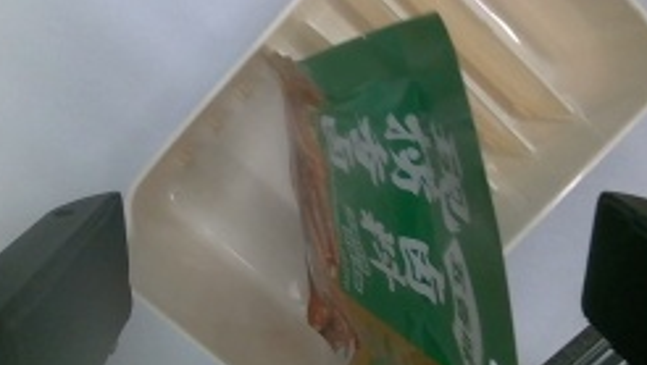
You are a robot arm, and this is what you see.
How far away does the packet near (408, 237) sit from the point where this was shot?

0.170 m, roughly.

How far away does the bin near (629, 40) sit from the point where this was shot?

0.256 m, roughly.

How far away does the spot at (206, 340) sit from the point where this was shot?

0.261 m, roughly.

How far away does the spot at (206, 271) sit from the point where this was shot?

0.314 m, roughly.

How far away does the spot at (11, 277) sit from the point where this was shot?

0.069 m, roughly.

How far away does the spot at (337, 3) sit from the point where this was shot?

0.309 m, roughly.

